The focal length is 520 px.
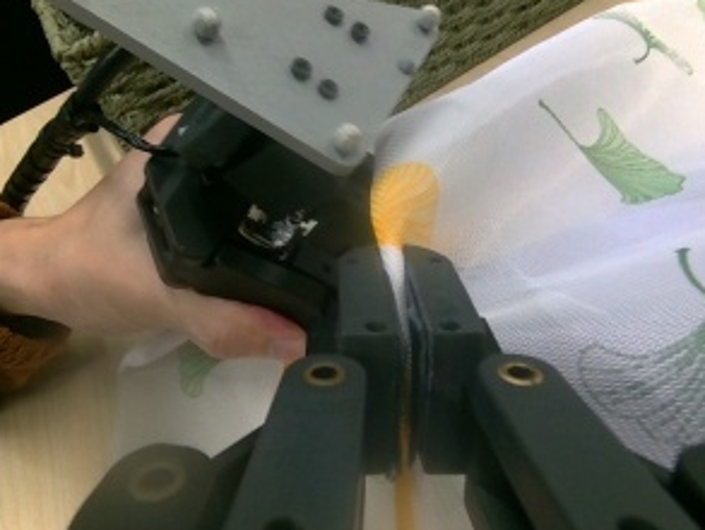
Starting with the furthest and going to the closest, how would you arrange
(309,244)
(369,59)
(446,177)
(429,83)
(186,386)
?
(429,83) > (186,386) > (446,177) > (309,244) > (369,59)

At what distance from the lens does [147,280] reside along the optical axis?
0.165 m

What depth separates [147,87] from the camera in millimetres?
251

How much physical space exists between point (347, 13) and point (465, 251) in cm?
9.4

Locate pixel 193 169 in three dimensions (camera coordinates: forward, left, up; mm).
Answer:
(146, 45, 27)

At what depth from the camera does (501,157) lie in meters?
0.192

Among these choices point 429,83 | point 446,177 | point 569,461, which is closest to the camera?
point 569,461

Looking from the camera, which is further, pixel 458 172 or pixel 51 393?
pixel 51 393

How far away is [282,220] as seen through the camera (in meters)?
0.154

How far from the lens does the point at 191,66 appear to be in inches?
3.87

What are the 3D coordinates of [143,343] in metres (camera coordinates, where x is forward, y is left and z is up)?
(0.270, 0.109, -0.041)

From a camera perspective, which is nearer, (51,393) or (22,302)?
(22,302)

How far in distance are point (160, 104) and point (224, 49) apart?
175 millimetres

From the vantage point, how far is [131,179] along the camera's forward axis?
17.6 centimetres

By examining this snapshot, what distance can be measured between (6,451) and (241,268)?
0.626 ft

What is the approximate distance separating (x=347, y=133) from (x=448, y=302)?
0.042 meters

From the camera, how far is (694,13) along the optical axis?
9.01 inches

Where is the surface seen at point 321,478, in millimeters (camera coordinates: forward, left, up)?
(53, 3, -21)

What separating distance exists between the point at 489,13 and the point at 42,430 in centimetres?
34.6

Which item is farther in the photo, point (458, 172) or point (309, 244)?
point (458, 172)

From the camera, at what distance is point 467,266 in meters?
0.186

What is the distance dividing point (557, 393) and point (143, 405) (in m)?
0.222

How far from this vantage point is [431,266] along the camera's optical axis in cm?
10.9
